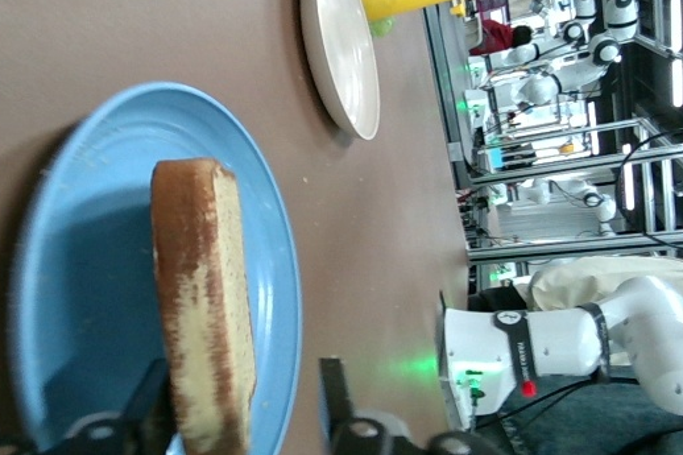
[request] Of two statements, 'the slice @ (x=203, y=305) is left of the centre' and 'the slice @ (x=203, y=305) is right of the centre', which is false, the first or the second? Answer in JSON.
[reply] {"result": "the second"}
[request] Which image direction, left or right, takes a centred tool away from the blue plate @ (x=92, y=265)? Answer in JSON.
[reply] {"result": "right"}
